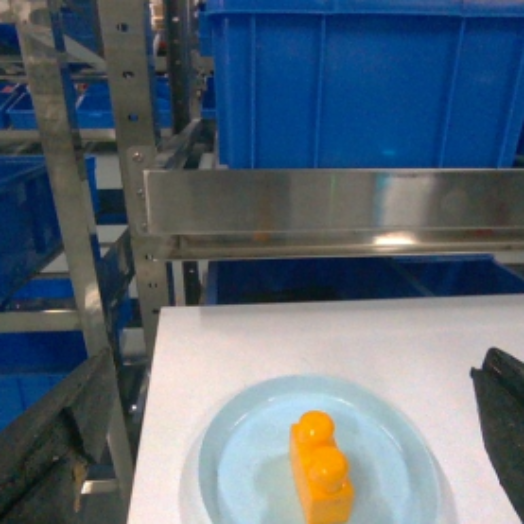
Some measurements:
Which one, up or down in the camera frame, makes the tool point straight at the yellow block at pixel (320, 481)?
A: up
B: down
B
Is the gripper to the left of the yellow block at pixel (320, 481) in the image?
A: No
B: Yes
B
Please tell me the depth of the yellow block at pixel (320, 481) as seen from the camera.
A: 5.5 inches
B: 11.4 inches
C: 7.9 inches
B
